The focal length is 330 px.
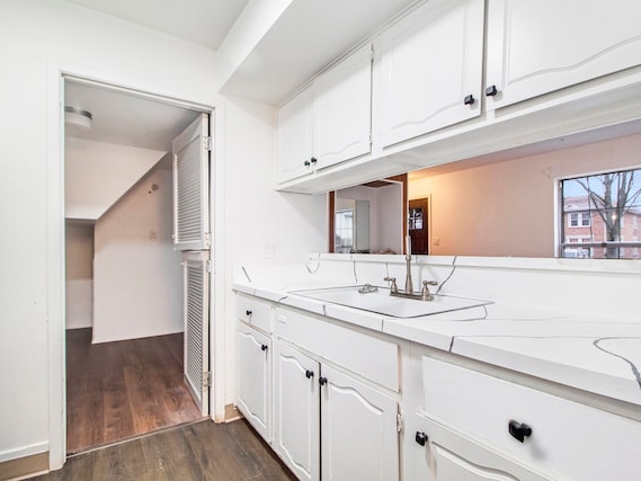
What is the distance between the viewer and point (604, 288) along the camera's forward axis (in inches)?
38.5

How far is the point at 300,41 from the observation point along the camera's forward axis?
1.56 m

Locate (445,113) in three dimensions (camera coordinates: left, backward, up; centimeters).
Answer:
(-45, -116, 46)

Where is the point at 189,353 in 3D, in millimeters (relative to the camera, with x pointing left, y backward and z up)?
(990, -2541, -858)

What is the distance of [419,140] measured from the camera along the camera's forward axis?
128cm

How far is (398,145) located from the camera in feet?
4.50

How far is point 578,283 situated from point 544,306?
0.13 metres

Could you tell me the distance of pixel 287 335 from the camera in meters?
1.53

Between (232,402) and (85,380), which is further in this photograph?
(85,380)

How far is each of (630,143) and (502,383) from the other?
36.7 inches

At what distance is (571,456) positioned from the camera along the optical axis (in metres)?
0.61

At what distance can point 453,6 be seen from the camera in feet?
3.74

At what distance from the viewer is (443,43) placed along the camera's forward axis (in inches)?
46.0

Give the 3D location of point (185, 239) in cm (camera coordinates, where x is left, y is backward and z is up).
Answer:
(101, -251, 1)

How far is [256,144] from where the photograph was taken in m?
2.23

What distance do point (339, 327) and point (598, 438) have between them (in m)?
0.77

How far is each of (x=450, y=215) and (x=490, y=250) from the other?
289mm

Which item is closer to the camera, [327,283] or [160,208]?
[327,283]

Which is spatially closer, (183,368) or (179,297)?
(183,368)

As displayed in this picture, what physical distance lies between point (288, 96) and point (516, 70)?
1465mm

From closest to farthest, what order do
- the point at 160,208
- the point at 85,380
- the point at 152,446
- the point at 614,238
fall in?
the point at 614,238
the point at 152,446
the point at 85,380
the point at 160,208

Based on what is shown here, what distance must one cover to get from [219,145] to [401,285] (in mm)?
1419

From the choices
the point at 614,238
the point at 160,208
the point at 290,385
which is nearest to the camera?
the point at 614,238
